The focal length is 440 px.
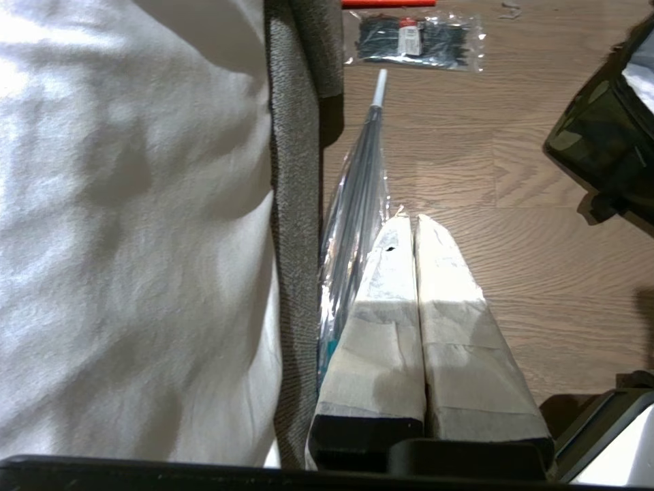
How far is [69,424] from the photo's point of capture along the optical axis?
143 mm

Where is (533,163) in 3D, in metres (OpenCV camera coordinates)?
(0.293, -0.117, 0.602)

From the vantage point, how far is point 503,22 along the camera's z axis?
644 millimetres

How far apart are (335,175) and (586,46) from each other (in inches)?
16.62

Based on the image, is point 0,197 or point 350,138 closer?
point 0,197

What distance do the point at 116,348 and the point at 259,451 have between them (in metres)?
0.15

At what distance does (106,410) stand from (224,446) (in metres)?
0.10

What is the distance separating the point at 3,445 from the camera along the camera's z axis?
124 millimetres

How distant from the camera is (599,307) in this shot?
1.829 ft

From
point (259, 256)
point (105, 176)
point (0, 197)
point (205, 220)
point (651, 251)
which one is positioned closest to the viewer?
point (0, 197)

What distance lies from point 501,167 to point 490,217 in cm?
7.5

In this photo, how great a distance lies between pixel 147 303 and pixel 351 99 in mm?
526

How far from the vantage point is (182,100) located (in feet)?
0.69

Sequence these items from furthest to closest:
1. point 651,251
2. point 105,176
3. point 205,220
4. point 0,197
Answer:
point 651,251 → point 205,220 → point 105,176 → point 0,197

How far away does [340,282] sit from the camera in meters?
0.54

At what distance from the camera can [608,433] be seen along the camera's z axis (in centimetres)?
38.4

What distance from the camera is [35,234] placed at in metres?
0.14

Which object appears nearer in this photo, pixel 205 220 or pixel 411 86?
pixel 205 220

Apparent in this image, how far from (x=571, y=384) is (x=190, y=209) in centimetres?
54.3

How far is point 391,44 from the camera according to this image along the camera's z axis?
0.66 metres

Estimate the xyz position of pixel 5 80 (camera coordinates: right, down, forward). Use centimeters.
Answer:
(-8.8, -4.5, 13.0)

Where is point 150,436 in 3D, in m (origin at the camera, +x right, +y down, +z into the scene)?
(-0.069, 0.075, 0.180)
